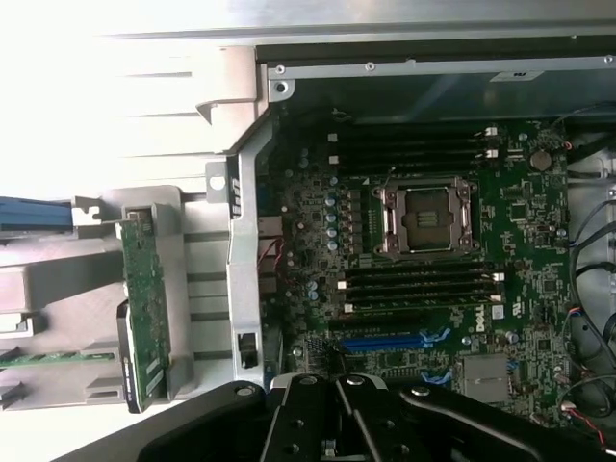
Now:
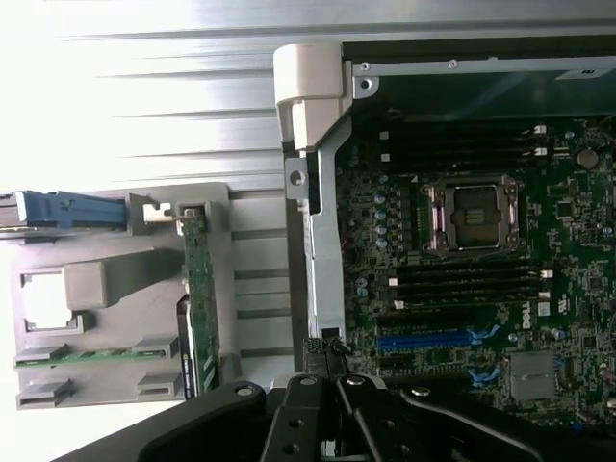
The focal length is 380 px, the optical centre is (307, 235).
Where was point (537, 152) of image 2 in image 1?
[488, 154]
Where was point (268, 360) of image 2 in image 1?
[221, 363]
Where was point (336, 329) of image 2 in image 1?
[252, 334]
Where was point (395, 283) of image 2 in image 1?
[343, 286]
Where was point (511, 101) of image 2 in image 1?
[455, 103]
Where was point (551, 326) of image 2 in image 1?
[505, 329]
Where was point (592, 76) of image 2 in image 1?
[526, 78]
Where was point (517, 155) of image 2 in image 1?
[470, 157]
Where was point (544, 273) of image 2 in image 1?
[495, 276]
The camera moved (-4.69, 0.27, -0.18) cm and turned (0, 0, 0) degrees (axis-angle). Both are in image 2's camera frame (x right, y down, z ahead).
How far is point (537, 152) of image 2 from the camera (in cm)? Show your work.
Match in image 1: (488, 154)
Lens distortion: small
Corrected for the turn = (488, 154) rotated by (0, 0, 0) degrees = (488, 154)
Parallax in x = 488 - 537 = -49 px
Pixels from centre = 488 - 307 = 181 px
Depth = (focal length · move right - pixels from centre · move ahead) / parallax = (380 · (-4.69) - 181 · (-0.18)) / (-49) = (-1782.2 - (-32.58)) / (-49) = -1749.62 / (-49) = 35.7 cm
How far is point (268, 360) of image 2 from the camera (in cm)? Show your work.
Match in image 1: (221, 363)
Lens distortion: small
Corrected for the turn = (221, 363) rotated by (0, 0, 0) degrees = (221, 363)
Parallax in x = 221 - 268 = -47 px
Pixels from centre = 221 - 307 = -86 px
Depth = (focal length · move right - pixels from centre · move ahead) / parallax = (380 · (-4.69) - (-86) · (-0.18)) / (-47) = (-1782.2 - 15.48) / (-47) = -1797.68 / (-47) = 38.2 cm
